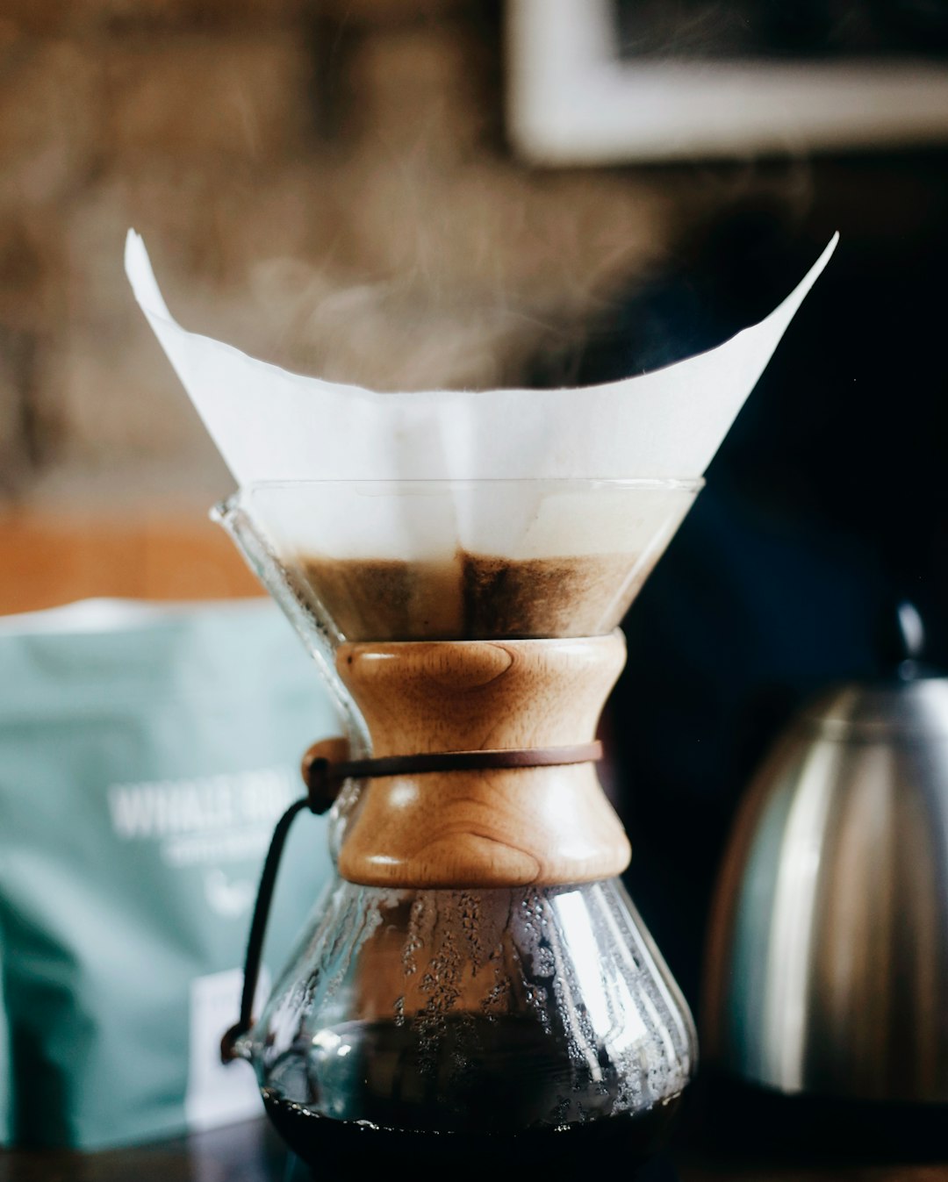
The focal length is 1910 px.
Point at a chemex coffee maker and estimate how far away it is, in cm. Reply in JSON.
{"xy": [466, 753], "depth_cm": 55.3}
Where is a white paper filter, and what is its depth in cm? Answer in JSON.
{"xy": [456, 438], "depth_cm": 56.7}
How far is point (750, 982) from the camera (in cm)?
64.8
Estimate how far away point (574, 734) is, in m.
0.570
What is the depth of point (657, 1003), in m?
0.571
